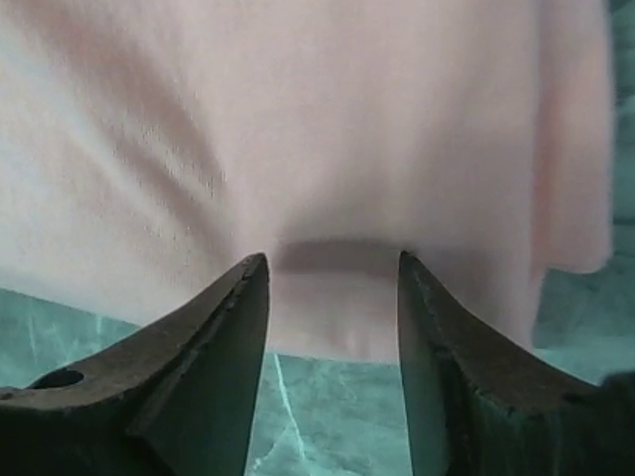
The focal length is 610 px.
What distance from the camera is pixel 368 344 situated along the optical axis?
179 millimetres

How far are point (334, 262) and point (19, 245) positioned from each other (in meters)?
0.118

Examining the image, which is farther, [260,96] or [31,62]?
[31,62]

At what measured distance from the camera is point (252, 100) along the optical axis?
15.6 cm

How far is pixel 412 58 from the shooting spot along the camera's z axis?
131mm

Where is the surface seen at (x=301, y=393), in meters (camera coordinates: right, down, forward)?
(-0.005, 0.052, 0.211)

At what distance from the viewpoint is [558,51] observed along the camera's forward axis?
121mm

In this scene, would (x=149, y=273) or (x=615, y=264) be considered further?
(x=149, y=273)

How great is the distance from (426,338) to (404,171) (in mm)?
59

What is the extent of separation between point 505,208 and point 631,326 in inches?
1.82

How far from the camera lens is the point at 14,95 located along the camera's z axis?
0.612 ft

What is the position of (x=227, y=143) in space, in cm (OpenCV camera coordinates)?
(-2.4, -2.6, 16.5)

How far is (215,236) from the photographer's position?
0.593ft

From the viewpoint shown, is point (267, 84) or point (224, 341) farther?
point (267, 84)

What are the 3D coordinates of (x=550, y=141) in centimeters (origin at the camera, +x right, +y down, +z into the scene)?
(5.1, -2.1, 13.0)

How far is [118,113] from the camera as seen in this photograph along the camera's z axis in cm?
17.2

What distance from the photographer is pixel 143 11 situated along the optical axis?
0.156 metres

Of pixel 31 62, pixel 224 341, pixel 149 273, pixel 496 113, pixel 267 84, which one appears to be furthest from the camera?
pixel 149 273

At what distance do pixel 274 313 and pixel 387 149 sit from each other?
0.067 m

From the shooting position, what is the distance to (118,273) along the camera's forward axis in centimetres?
20.3

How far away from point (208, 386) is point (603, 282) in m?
0.102

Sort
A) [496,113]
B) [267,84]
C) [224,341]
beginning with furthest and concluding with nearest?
[267,84]
[496,113]
[224,341]

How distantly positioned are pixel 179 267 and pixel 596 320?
12.0 centimetres
